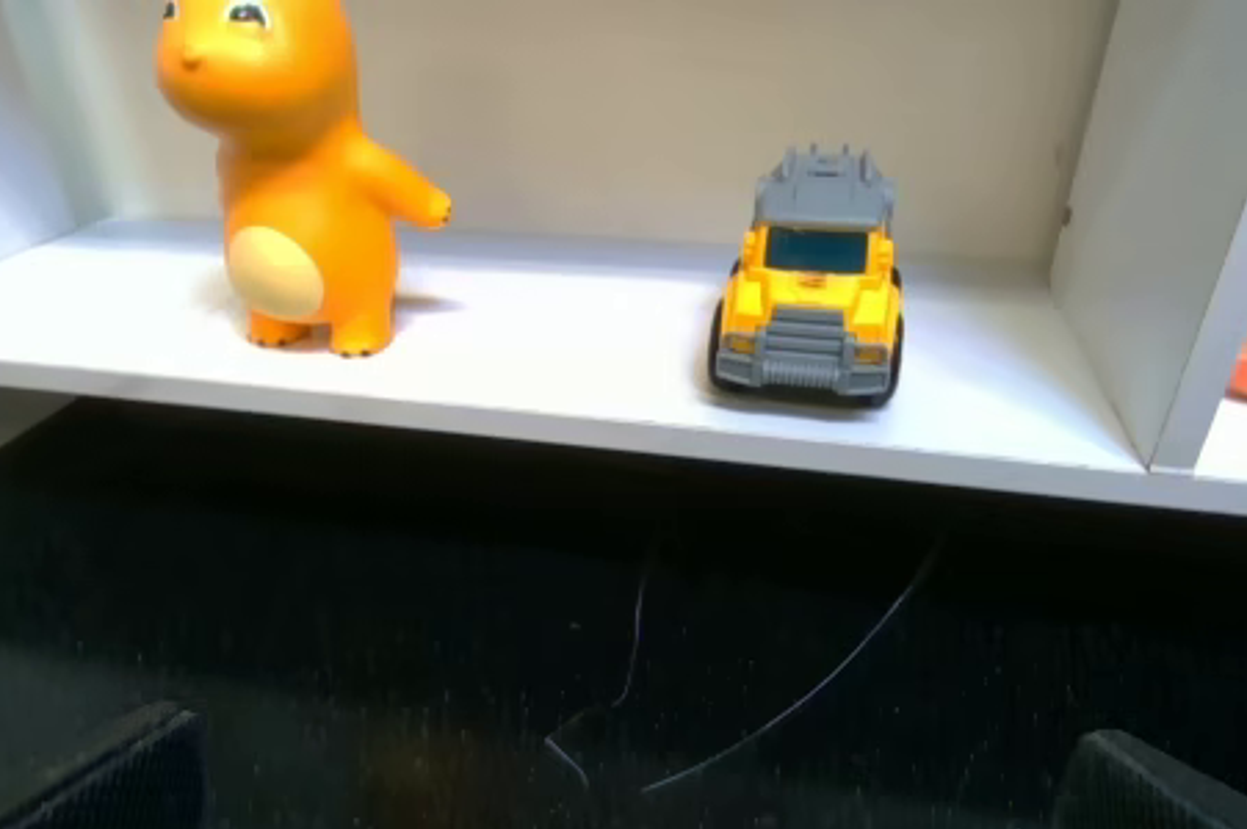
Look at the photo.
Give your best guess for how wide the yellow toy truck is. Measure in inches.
2.0 inches
